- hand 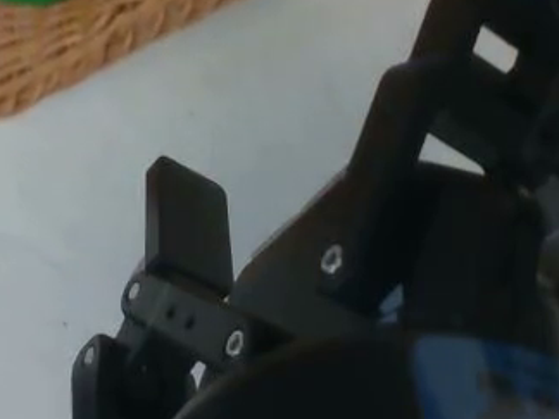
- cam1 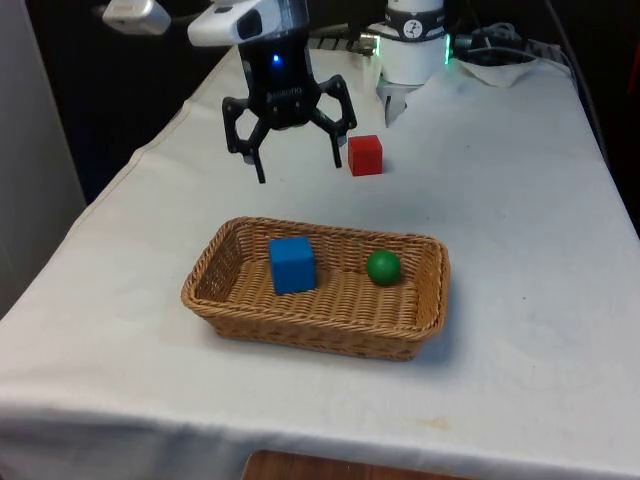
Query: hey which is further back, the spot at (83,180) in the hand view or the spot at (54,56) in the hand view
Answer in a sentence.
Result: Measured from the camera, the farther of the spot at (83,180) in the hand view and the spot at (54,56) in the hand view is the spot at (83,180) in the hand view.
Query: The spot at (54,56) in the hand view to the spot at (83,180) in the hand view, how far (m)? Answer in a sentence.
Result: The direct distance between the spot at (54,56) in the hand view and the spot at (83,180) in the hand view works out to 0.122 metres.
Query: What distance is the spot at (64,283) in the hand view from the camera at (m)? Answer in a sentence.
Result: The camera is separated from the spot at (64,283) in the hand view by 0.535 metres.
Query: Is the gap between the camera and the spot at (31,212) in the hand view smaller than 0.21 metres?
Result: no
